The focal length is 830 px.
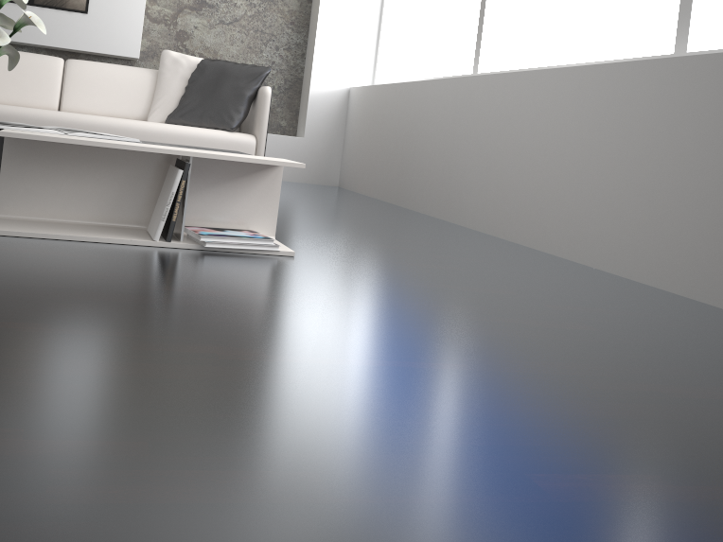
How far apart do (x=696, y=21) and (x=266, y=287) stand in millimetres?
2238

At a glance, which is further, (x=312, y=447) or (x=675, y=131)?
(x=675, y=131)

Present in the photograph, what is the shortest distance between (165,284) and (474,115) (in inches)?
119

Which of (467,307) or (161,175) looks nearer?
(467,307)

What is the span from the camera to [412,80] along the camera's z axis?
6.25 meters

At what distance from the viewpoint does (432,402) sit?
1.42 m

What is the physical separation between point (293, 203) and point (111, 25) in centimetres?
268

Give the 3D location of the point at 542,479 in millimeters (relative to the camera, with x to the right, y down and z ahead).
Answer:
(236, 268, 1160)

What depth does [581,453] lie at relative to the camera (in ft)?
4.20

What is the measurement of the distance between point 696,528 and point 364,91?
5.89 metres

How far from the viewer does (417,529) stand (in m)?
0.97

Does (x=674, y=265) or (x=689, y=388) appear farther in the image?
(x=674, y=265)

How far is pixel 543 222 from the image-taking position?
3.97 meters

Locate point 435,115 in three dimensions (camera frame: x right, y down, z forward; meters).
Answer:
(0.48, -0.99, 5.26)

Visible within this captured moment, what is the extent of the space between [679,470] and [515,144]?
10.3 ft

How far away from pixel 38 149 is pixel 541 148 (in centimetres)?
234

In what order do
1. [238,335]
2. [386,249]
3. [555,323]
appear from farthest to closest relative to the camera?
[386,249], [555,323], [238,335]

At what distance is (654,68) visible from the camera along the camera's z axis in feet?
10.6

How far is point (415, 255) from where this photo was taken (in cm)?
325

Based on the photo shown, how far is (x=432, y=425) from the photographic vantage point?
1312 mm

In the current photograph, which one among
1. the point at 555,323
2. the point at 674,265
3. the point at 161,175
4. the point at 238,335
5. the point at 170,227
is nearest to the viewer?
the point at 238,335

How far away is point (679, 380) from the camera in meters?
1.80

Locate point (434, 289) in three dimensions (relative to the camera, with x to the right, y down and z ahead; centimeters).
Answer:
(22, 5, 253)
